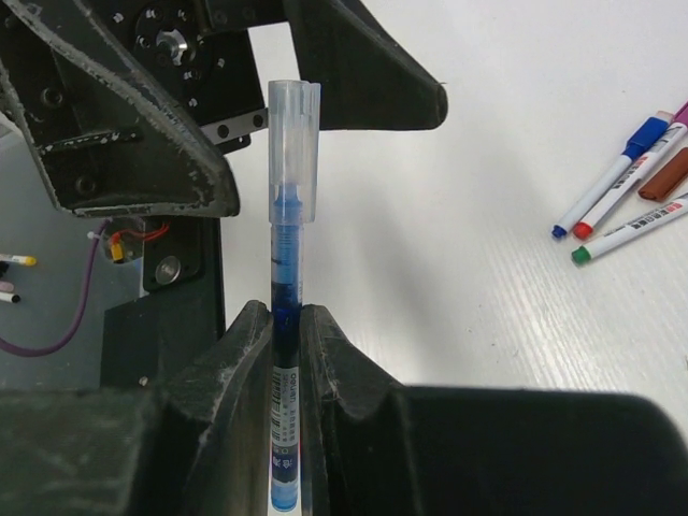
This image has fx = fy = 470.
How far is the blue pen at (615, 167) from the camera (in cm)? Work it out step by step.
Real size ≈ 11.1 cm
Edge pixels: (552, 233), (668, 113)
Size in the image = √((668 - 552)² + (233 - 113)²) = 167 px
Distance = focal length × real size / size in the image = 470 × 11.1 / 167 = 31.2 cm
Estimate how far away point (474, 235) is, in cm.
34.4
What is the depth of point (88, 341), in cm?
47.2
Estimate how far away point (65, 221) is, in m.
0.575
